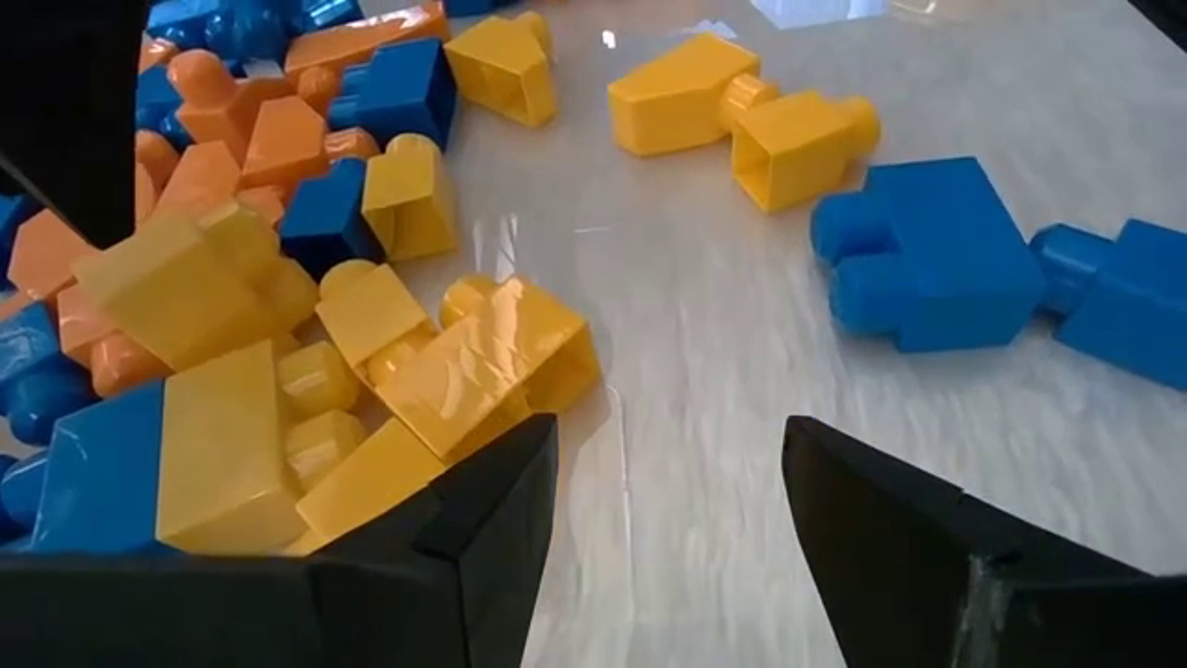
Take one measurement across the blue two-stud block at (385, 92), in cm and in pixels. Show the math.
True size ≈ 6.2 cm
Edges: (340, 91), (455, 95)
Apparent size = √((455 − 340)² + (95 − 91)²) = 115 px
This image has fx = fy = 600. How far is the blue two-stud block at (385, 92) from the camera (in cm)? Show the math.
Depth = focal length × true size / apparent size = 600 × 6.2 / 115 = 32.3 cm
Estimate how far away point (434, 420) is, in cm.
18.1
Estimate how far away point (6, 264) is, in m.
0.29
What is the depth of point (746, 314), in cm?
22.8
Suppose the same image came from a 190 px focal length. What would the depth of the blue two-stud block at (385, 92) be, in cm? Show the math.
Depth = focal length × true size / apparent size = 190 × 6.2 / 115 = 10.2 cm
